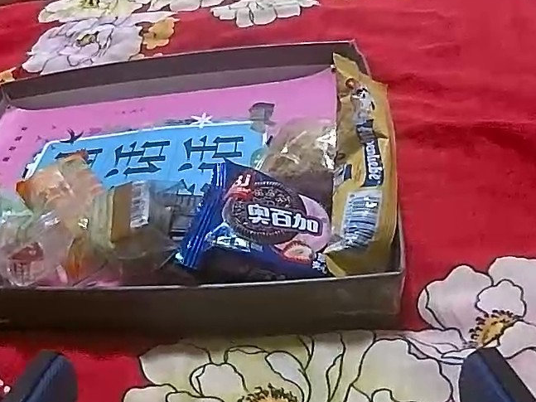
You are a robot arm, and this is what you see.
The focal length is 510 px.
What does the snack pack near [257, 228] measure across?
6.3 cm
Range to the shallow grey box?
21.2 cm
